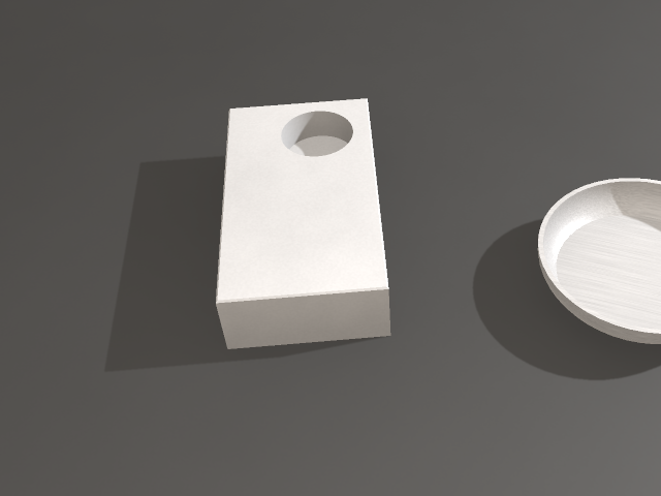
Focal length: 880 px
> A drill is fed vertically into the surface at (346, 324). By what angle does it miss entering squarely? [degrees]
90
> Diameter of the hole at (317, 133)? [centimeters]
2
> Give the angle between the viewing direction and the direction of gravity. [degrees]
44
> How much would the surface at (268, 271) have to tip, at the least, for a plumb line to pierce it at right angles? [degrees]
0
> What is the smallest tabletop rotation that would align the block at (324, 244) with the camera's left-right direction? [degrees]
88
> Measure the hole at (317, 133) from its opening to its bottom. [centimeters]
1
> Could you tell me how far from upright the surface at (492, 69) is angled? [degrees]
90
